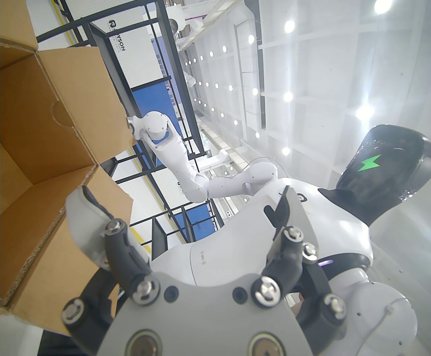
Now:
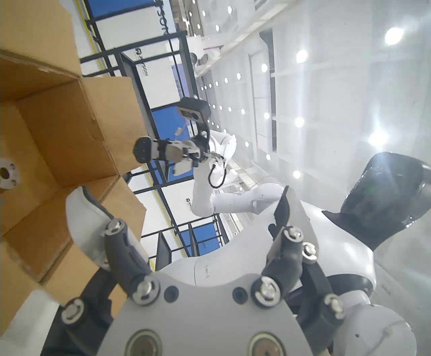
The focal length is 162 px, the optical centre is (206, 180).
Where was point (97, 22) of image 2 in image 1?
out of view
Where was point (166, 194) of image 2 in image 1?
[157, 179]
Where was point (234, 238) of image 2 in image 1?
[228, 219]
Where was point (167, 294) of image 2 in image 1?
on the gripper
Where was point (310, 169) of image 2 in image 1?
[299, 145]
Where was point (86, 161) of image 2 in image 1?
[57, 151]
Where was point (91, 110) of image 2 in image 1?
[54, 89]
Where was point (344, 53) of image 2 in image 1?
[333, 23]
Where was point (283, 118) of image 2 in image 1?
[271, 93]
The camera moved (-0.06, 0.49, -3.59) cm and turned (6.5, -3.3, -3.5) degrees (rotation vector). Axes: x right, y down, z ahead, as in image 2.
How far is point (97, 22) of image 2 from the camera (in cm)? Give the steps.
Match in image 1: out of view, so can't triangulate
Estimated depth ≈ 208.5 cm
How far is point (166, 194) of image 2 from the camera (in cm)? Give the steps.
Match in image 1: (157, 179)
Lens distortion: small
Without the rotation = (157, 179) rotated by (-6.5, 3.3, 3.5) degrees = (166, 195)
Parallax in y = 195 − 194 = 1 px, too small to triangulate
Estimated depth ≈ 346.3 cm
